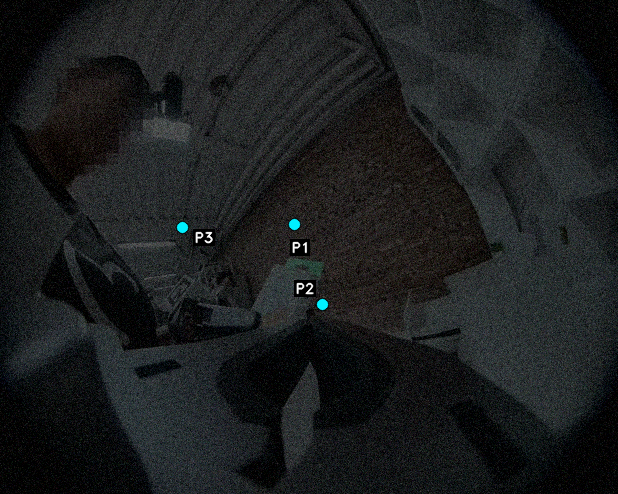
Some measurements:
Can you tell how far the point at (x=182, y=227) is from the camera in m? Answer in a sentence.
The estimated depth of the point at (x=182, y=227) from the camera is 2.55 metres.
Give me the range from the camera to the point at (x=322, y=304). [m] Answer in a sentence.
Relative to the camera, the point at (x=322, y=304) sits at a depth of 1.56 metres.
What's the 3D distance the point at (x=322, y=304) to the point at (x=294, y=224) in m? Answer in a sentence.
The vector from the point at (x=322, y=304) to the point at (x=294, y=224) has a length of 0.99 metres.
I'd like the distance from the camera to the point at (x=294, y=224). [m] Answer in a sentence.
The image puts the point at (x=294, y=224) at a depth of 1.76 metres.
